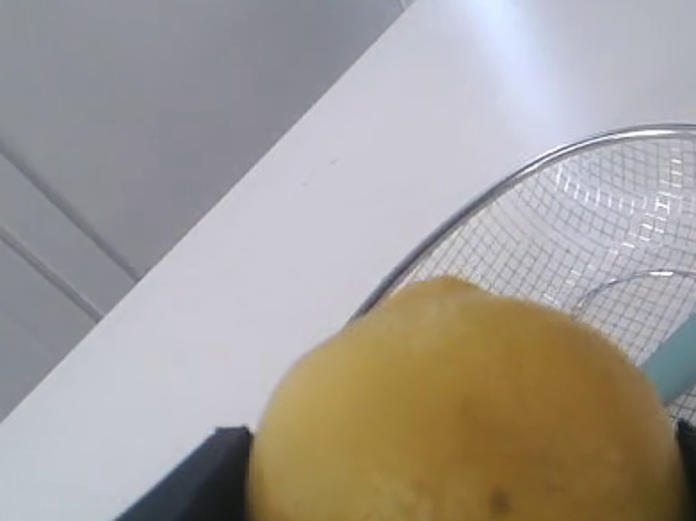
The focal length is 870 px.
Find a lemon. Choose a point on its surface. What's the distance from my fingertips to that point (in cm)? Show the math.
Where the fingertips would meet: at (466, 489), depth ≈ 12.0 cm
Lemon: at (470, 516), depth ≈ 8.9 cm
Forward = object depth − fingertip depth = 8.9 − 12.0 = -3.1 cm
Right of the fingertips ≈ 0.0 cm
Down from the fingertips ≈ -0.6 cm
Distance = √(forward² + right² + down²) = √((-3.1)² + 0.0² + (-0.6)²) = 3.2 cm
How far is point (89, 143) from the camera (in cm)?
102.8
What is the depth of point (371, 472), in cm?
9.2
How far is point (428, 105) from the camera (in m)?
0.653
